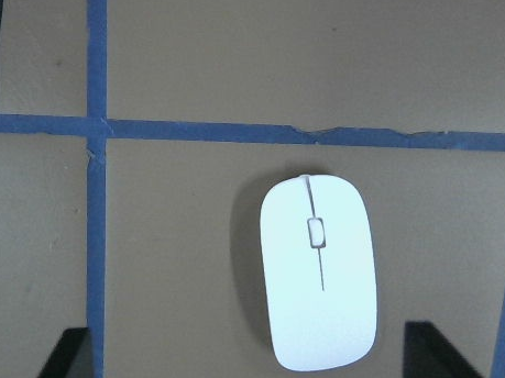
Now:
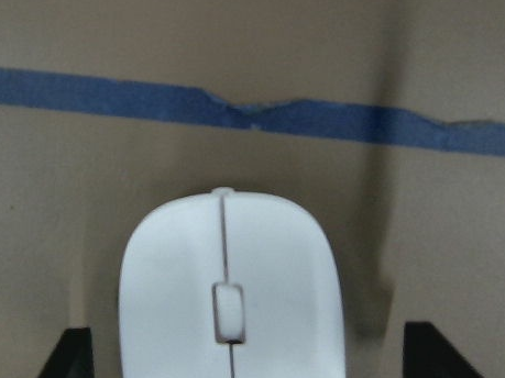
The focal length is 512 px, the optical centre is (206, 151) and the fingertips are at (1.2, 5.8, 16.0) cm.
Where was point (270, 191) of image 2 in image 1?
[325, 174]
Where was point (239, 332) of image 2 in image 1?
[322, 241]
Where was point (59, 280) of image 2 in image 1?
[218, 231]
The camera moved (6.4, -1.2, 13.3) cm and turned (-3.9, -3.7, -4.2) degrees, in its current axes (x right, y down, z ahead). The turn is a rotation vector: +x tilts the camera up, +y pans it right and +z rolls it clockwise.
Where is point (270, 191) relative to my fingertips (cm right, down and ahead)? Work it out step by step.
Same point in image 1: (325, 174)
Lens distortion: small
Corrected for the turn = (325, 174) rotated by (3.9, 3.7, 4.2) degrees = (359, 149)
Disparity in x = 359 - 270 = 89 px
Pixels from centre = 359 - 206 = 153 px
Depth = (focal length * move right - pixels from centre * move ahead) / disparity = (512 * 6.4 - 153 * 13.3) / 89 = (3276.8 - 2034.9) / 89 = 1241.9 / 89 = 14.0 cm
Right of the camera = (x - centre x) * depth / focal length = (270 - 206) * 14.0 / 512 = 1.8 cm
Down from the camera = (y - centre y) * depth / focal length = (191 - 151) * 14.0 / 512 = 1.1 cm
From the fingertips = (right, down, depth) - fingertips = (1.8, 1.1, 14.0) - (1.2, 5.8, 16.0) = (0.6, -4.7, -2.0) cm
Between the fingers? no
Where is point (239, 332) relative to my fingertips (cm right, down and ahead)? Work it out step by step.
Same point in image 1: (322, 241)
Lens distortion: small
Corrected for the turn = (322, 241) rotated by (3.9, 3.7, 4.2) degrees = (350, 216)
Disparity in y = 216 - 332 = -116 px
Pixels from centre = 216 - 151 = 65 px
Depth = (focal length * move down - pixels from centre * move ahead) / disparity = (512 * (-1.2) - 65 * 13.3) / (-116) = (-614.4 - 864.5) / (-116) = -1478.9 / (-116) = 12.7 cm
Right of the camera = (x - centre x) * depth / focal length = (239 - 206) * 12.7 / 512 = 0.8 cm
Down from the camera = (y - centre y) * depth / focal length = (332 - 151) * 12.7 / 512 = 4.5 cm
From the fingertips = (right, down, depth) - fingertips = (0.8, 4.5, 12.7) - (1.2, 5.8, 16.0) = (-0.4, -1.3, -3.3) cm
Between the fingers? maybe
